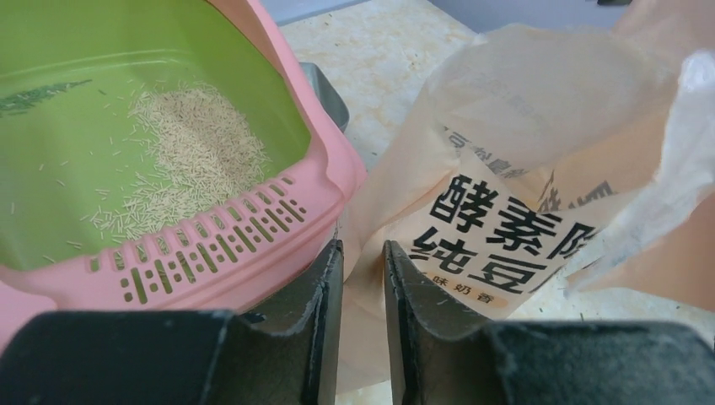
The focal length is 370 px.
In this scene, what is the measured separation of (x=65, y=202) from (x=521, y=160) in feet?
1.18

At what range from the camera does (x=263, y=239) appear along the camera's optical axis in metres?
0.24

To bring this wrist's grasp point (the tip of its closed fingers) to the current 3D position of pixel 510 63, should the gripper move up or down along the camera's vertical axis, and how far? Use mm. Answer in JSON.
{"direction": "up", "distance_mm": 73}

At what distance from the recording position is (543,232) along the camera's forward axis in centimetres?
14.7

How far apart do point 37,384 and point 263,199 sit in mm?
241

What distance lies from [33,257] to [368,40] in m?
0.52

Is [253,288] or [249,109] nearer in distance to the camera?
[253,288]

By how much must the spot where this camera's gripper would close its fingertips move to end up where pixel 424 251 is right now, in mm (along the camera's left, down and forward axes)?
(-26, 2, 6)

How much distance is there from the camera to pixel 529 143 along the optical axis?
14.3cm

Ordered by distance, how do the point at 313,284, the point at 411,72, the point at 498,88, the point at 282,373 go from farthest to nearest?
the point at 411,72
the point at 498,88
the point at 313,284
the point at 282,373

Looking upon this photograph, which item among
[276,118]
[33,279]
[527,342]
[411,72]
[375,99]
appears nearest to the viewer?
[527,342]

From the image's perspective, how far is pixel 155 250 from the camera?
222mm

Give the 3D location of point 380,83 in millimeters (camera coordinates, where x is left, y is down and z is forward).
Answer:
(-26, -178, 542)

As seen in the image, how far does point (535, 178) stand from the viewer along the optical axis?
14.4cm

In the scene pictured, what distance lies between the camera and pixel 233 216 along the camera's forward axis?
25.1cm

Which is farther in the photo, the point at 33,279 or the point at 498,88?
the point at 33,279

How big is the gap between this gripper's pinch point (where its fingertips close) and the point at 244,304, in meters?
0.11

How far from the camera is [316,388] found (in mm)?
96

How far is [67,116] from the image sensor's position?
358mm

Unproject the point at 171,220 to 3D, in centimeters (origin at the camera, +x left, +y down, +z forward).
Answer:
(17.1, 1.6, 32.3)

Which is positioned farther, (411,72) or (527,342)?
(411,72)

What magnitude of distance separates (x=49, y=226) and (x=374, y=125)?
351 millimetres

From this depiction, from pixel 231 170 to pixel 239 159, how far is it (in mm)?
17

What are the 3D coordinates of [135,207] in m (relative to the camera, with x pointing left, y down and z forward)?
(0.203, 0.005, 0.321)

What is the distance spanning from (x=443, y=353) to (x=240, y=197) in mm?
236

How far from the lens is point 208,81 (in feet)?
1.40

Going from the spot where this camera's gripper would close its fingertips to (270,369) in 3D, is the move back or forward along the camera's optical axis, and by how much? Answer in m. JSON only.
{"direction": "back", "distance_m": 0.096}
